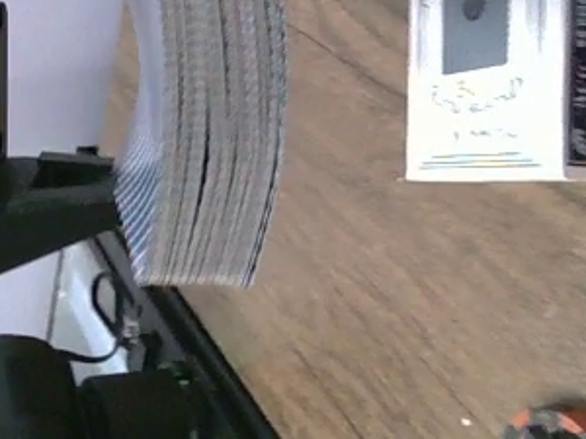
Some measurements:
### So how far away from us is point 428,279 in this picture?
0.293 m

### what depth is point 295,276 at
0.371 m

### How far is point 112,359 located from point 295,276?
0.261 m

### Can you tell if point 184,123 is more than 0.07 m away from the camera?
Yes

